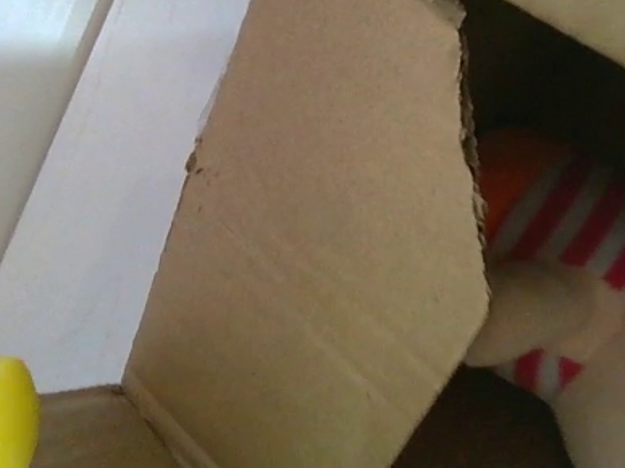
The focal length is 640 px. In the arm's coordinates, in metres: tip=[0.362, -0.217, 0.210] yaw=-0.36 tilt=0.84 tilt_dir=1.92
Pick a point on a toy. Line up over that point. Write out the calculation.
Toy: pixel (609, 286)
Spot straight below the gripper: (423, 366)
Gap right in the image ≈ 0.012 m
Gap up in the image ≈ 0.010 m
Image right, in the arm's axes = (cos(yaw), sin(yaw)) = (cos(-0.36), sin(-0.36)) = (0.936, -0.352)
Image up, in the arm's axes = (-sin(yaw), cos(yaw)) = (0.352, 0.936)
Move = gap right × image right + gap up × image up = 0.012 × (0.936, -0.352) + 0.010 × (0.352, 0.936) = (0.015, 0.005) m
New position = tip + move = (0.362, -0.217) + (0.015, 0.005) = (0.377, -0.212) m
Length of the move = √(0.015² + 0.005²) = 0.016 m
Lined up to begin with (within 0.02 m)? 0.016 < 0.02, so yes
